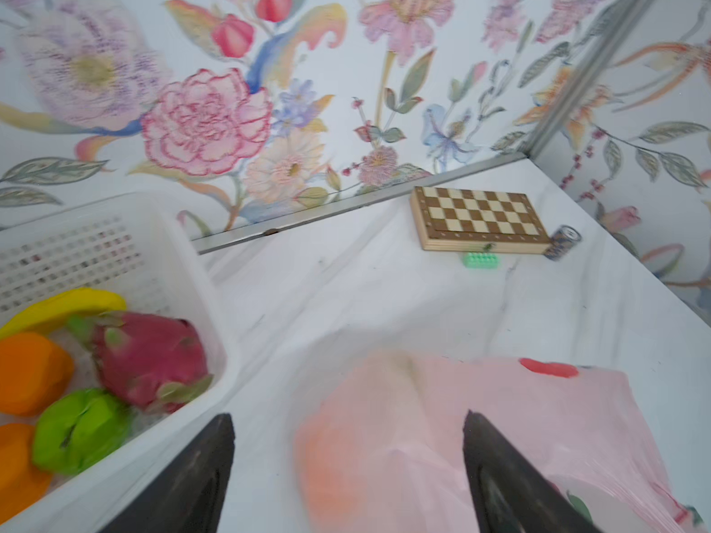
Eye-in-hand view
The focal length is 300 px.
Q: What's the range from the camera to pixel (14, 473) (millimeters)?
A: 241mm
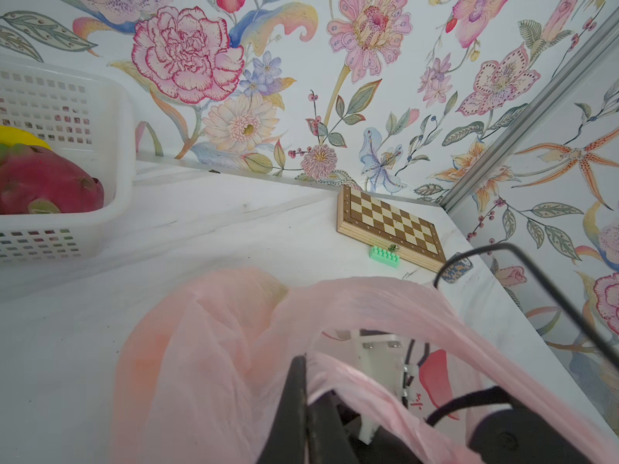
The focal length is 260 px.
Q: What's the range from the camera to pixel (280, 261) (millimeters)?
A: 412mm
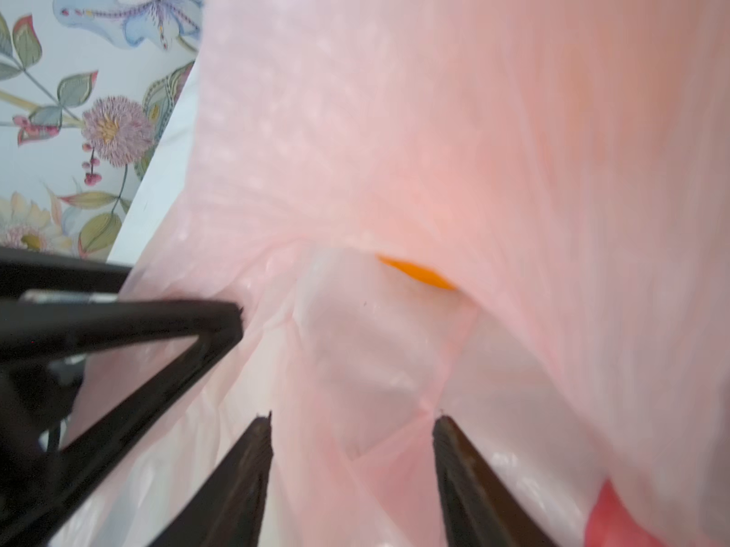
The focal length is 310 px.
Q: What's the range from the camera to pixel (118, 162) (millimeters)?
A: 432mm
